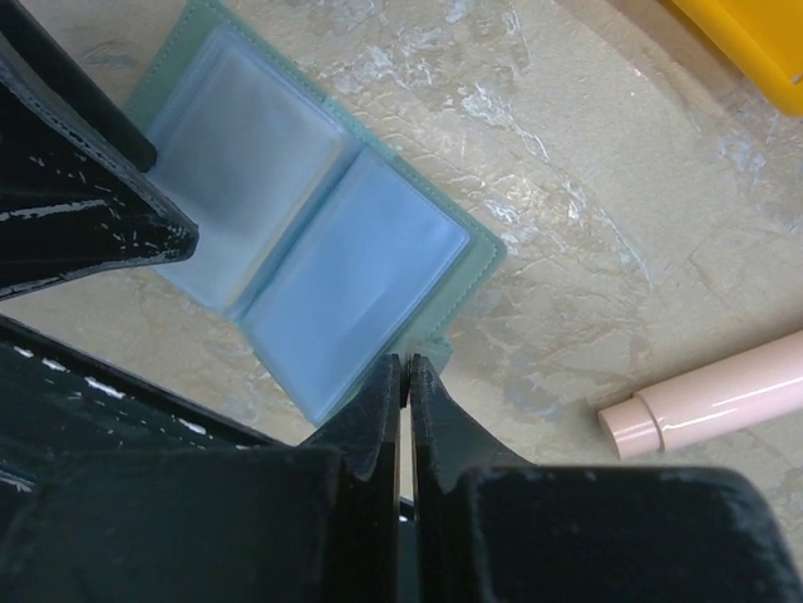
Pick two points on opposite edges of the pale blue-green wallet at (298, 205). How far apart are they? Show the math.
Real size: about 9.6 cm
Edges: (211, 308), (365, 127)
Size in the image = sqrt((365 - 211)^2 + (308 - 127)^2) = 238 px
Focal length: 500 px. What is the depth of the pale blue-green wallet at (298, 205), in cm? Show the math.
Distance from the camera = focal length * real size / size in the image = 500 * 9.6 / 238 = 20.2 cm
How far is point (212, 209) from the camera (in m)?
0.192
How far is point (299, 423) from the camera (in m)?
0.242
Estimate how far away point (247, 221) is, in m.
0.192
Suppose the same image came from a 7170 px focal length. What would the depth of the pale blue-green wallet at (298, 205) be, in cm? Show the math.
Distance from the camera = focal length * real size / size in the image = 7170 * 9.6 / 238 = 289.2 cm
